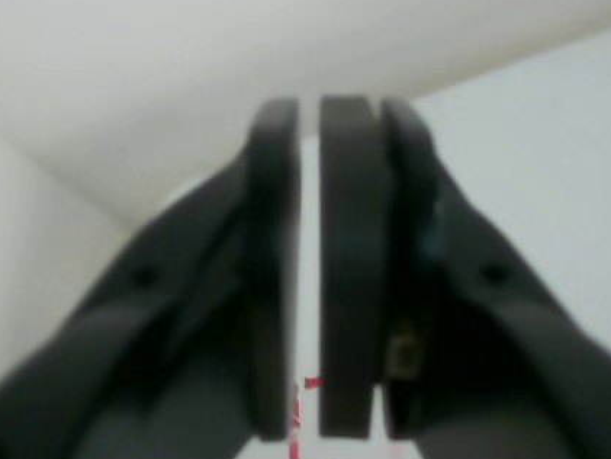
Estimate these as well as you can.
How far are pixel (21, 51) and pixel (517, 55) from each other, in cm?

44.4

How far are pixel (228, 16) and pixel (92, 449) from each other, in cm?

64.1

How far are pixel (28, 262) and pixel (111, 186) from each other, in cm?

12.1

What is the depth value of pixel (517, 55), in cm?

68.6

